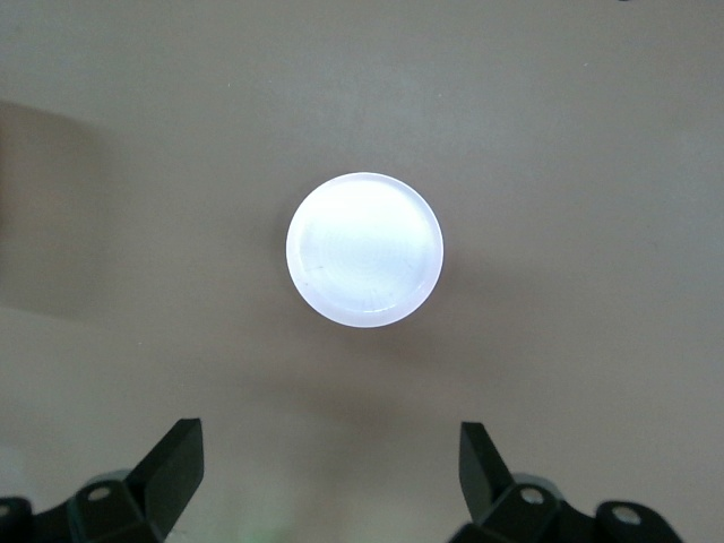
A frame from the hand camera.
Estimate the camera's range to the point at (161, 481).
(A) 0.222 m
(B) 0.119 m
(B) 0.119 m

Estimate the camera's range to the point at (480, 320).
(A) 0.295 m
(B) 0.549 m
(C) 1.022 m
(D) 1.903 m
(B) 0.549 m

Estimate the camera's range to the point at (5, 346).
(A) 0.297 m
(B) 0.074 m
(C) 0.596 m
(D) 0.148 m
(C) 0.596 m

